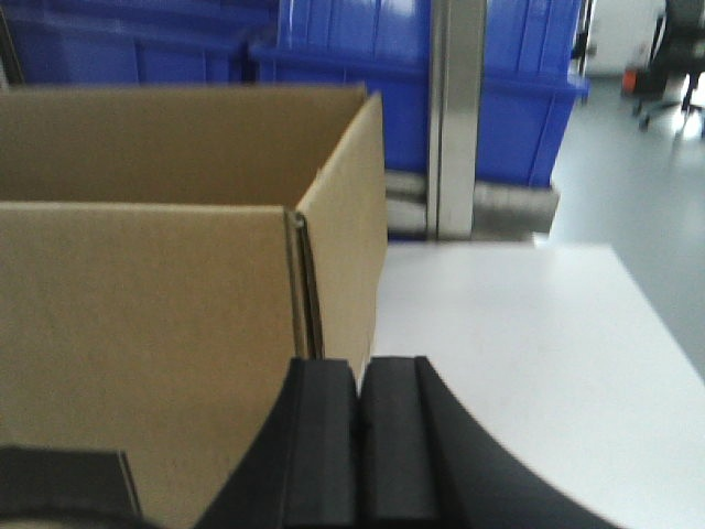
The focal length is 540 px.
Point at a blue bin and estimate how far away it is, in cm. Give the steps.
Pixel: (524, 109)
Endpoints: (526, 185), (536, 76)
Size in pixels = √((536 - 526)² + (185 - 76)²) = 109 px
True size ≈ 16.5 cm
Depth = focal length · true size / size in pixels = 540 · 16.5 / 109 = 81.7 cm
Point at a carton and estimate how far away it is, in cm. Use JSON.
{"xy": [194, 231], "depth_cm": 23.2}
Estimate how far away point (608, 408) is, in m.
0.483
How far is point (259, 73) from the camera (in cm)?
79.7
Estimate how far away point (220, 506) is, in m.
0.069
